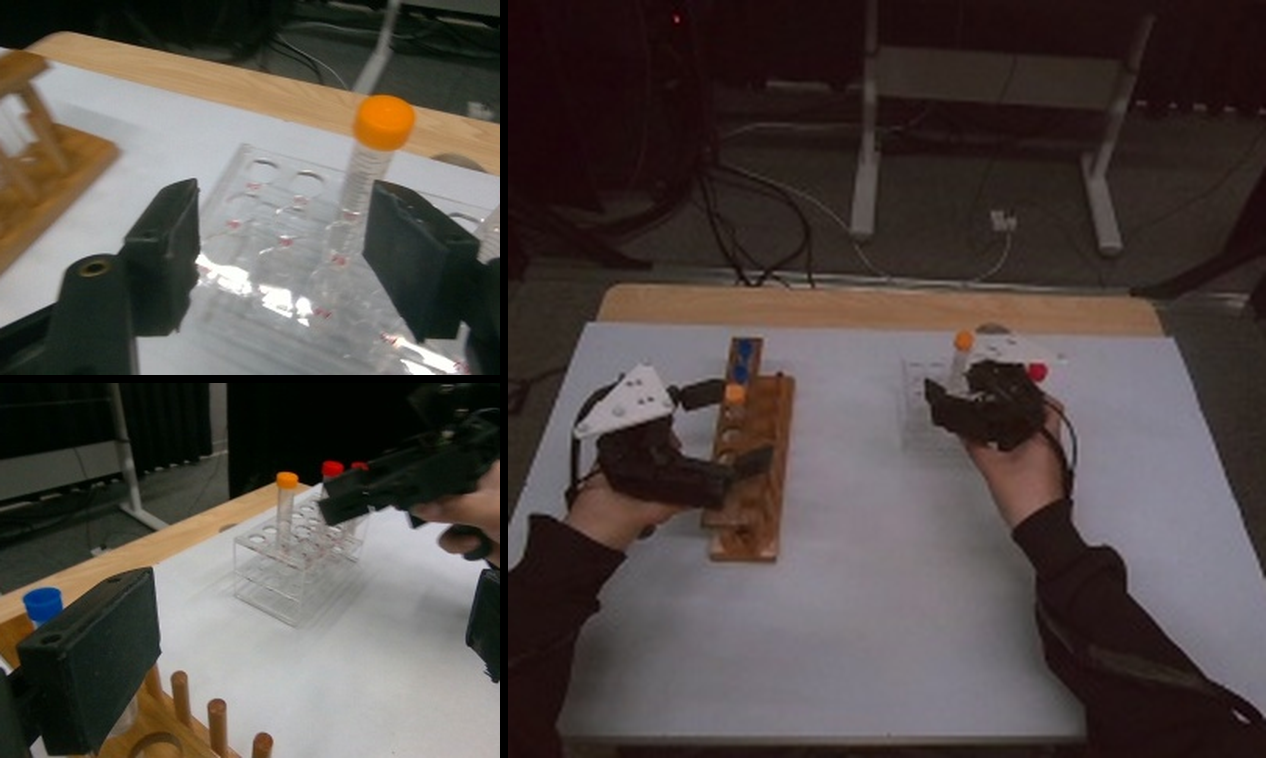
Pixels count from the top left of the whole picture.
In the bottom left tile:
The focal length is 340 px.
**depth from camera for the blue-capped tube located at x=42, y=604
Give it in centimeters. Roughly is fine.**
Approximately 18 centimeters.

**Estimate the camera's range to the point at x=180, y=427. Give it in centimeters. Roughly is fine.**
Approximately 242 centimeters.

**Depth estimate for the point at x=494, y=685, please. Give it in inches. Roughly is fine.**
Approximately 11 inches.

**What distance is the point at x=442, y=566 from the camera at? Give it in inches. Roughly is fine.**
Approximately 17 inches.

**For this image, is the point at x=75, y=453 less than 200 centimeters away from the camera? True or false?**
True.

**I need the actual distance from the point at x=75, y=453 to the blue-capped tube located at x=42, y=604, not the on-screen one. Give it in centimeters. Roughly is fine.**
Approximately 166 centimeters.

